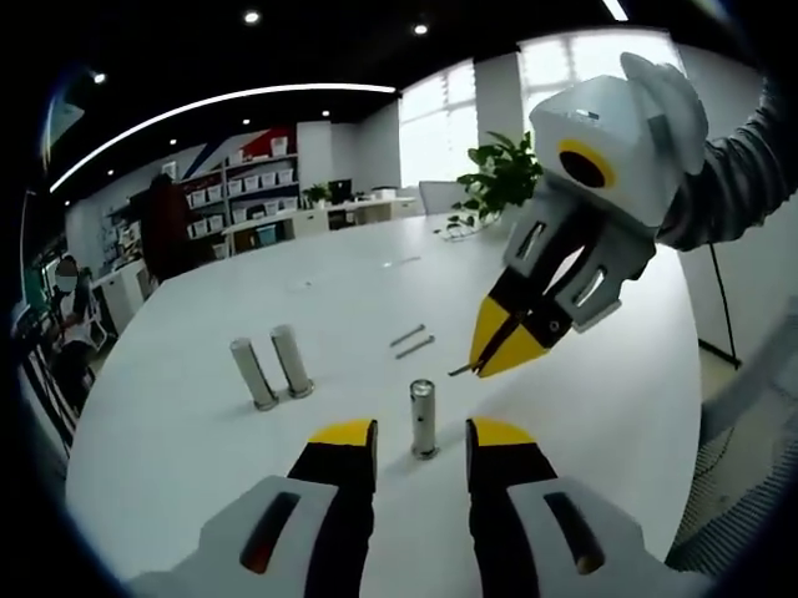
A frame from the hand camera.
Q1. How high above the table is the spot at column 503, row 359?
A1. Around 6.6 cm.

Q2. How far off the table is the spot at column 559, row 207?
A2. Around 15.3 cm.

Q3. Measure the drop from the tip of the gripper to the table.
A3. Around 5.8 cm.

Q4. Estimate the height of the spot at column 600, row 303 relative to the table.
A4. Around 10.9 cm.

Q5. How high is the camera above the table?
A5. Around 16.1 cm.

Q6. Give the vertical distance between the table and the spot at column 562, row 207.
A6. Around 15.3 cm.

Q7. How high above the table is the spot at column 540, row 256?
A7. Around 12.3 cm.

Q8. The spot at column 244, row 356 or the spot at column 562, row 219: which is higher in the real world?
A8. The spot at column 562, row 219.

